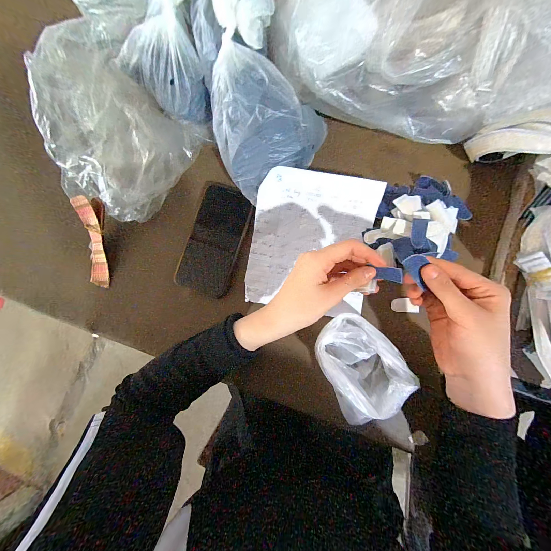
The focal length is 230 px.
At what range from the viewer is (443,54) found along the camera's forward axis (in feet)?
0.76

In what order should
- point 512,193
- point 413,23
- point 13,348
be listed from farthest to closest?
1. point 13,348
2. point 512,193
3. point 413,23

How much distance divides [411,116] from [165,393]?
486mm

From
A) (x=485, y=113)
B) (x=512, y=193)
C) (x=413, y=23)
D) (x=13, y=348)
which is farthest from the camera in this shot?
(x=13, y=348)

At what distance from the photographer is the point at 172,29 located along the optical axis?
270mm

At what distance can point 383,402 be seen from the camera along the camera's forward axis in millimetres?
265

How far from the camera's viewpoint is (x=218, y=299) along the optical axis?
38.5 cm

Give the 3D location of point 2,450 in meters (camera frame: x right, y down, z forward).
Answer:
(-1.224, 0.788, 1.050)

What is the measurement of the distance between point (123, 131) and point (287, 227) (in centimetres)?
24.8

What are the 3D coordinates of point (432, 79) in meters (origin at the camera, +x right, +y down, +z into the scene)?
(0.165, -0.206, 0.246)

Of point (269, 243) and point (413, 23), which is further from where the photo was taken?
point (269, 243)

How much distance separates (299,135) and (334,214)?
114mm

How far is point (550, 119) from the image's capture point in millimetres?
257

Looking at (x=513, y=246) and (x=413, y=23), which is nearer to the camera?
(x=413, y=23)

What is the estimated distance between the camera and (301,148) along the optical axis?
30.8 cm

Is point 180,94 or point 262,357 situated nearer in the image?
point 180,94

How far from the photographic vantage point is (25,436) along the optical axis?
1.12 meters

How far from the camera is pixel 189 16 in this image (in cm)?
26.6

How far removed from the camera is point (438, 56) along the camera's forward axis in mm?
231

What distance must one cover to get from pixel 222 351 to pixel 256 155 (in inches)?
11.57

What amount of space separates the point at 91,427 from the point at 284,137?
0.40 metres

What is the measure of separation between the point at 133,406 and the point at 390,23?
476 mm

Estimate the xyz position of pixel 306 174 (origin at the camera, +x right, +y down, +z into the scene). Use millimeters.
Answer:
(42, -139, 322)
